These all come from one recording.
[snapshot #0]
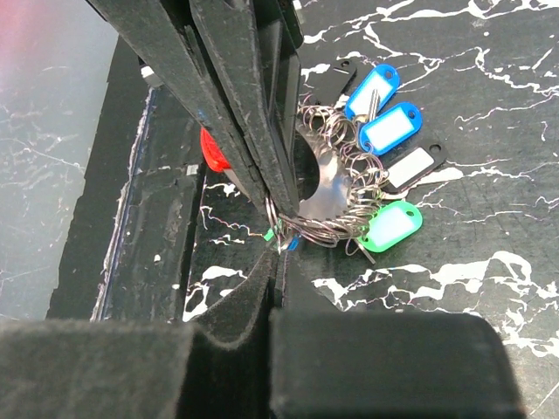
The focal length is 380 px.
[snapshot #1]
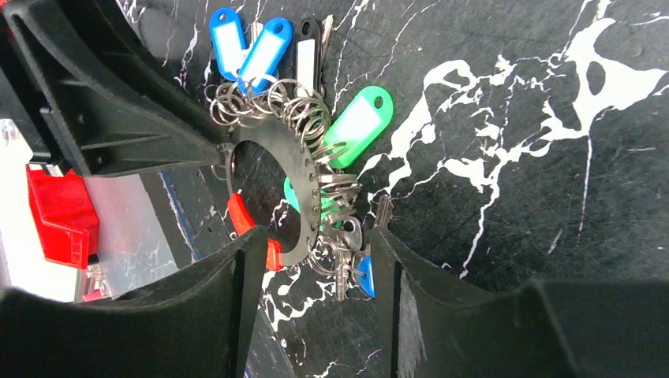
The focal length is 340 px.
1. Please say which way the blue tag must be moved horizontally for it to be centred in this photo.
right
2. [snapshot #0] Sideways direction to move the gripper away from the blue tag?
left
